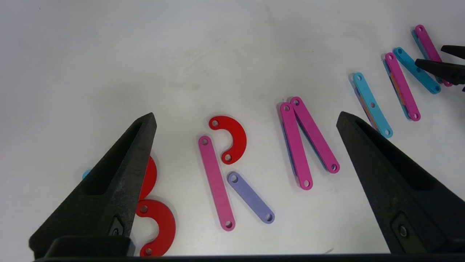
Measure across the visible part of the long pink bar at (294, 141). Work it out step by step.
True span ≈ 13.0 cm
Edge pixels: (284, 102), (307, 189)
Apparent span = sqrt((307 - 284)^2 + (189 - 102)^2) = 90 px
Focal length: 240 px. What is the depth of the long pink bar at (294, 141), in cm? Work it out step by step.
Depth = focal length * true span / apparent span = 240 * 13.0 / 90 = 34.7 cm
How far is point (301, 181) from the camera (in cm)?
33.4
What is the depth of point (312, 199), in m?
0.344
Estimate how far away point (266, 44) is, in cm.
37.2
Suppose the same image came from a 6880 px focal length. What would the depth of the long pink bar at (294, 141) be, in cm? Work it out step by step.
Depth = focal length * true span / apparent span = 6880 * 13.0 / 90 = 993.8 cm
